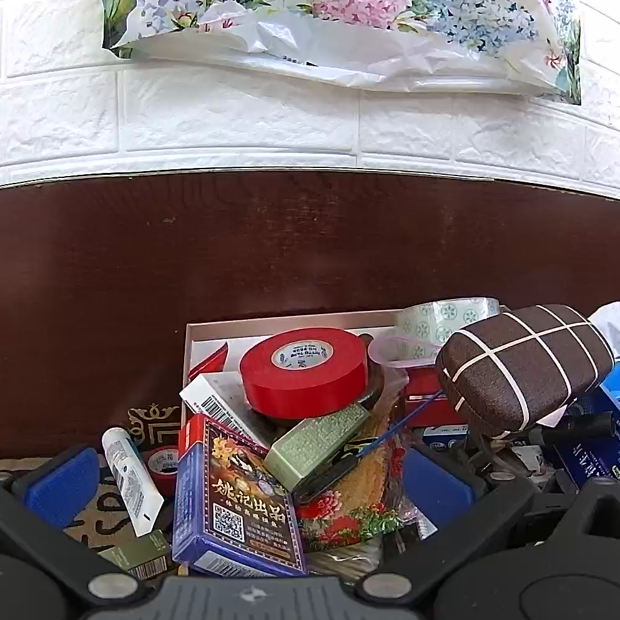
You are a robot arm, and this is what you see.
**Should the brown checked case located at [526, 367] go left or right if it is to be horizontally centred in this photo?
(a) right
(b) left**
b

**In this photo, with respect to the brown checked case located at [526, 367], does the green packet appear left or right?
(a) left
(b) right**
a

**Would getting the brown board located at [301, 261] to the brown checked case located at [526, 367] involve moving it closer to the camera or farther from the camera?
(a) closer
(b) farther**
a

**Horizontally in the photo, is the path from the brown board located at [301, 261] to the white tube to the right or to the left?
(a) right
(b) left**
b

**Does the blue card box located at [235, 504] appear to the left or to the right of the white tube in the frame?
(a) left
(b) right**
b

